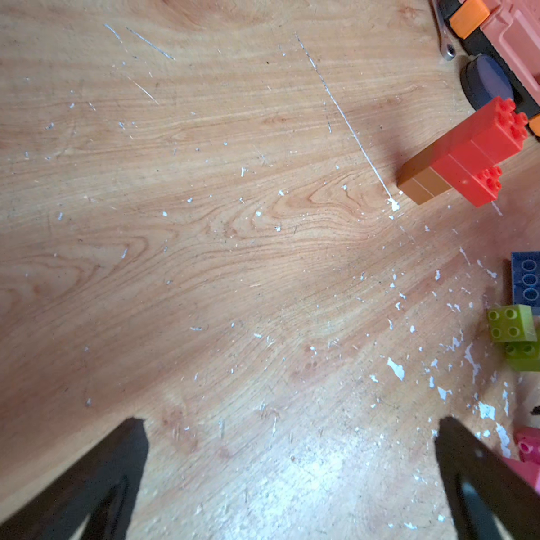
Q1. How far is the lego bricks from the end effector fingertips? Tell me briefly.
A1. About 288 millimeters.

